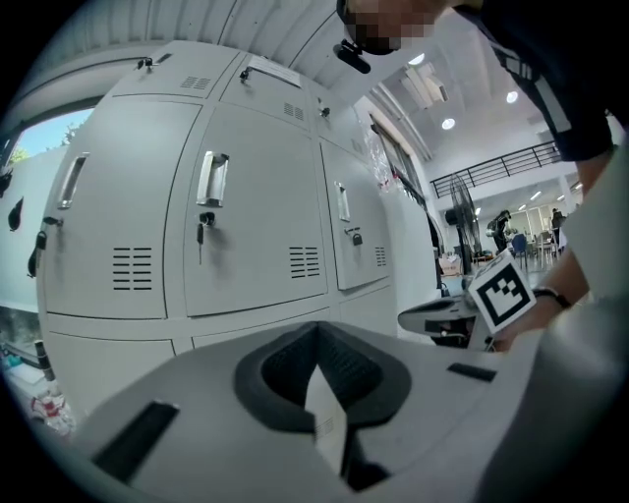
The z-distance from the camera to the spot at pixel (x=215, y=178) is 209 mm.
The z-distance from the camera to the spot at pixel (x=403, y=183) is 3081 mm.
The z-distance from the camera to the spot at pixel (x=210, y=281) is 189 mm.
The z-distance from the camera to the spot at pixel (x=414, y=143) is 4011 mm.
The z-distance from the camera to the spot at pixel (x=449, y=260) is 3045 mm.
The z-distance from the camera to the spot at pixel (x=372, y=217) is 462 mm.
